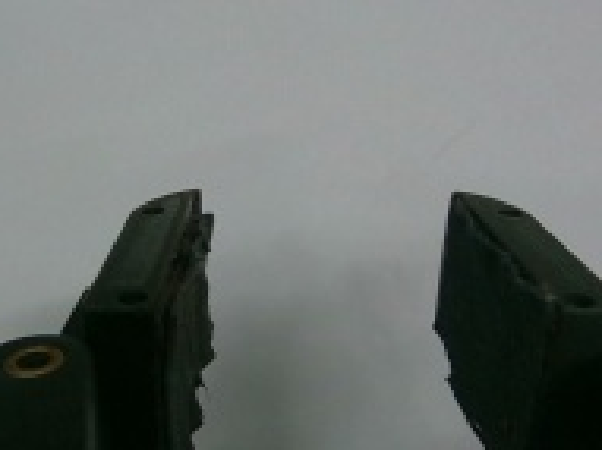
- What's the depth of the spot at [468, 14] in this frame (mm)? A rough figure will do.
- About 215 millimeters.
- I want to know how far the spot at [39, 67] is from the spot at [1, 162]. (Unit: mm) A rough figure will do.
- About 35 millimeters.
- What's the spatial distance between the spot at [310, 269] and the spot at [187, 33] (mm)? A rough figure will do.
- About 88 millimeters.
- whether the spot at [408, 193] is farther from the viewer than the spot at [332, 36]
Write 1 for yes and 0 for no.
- 0
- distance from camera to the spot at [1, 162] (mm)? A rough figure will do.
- About 171 millimeters.
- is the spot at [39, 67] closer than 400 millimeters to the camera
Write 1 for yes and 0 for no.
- 1
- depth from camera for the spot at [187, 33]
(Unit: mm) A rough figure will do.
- About 203 millimeters.
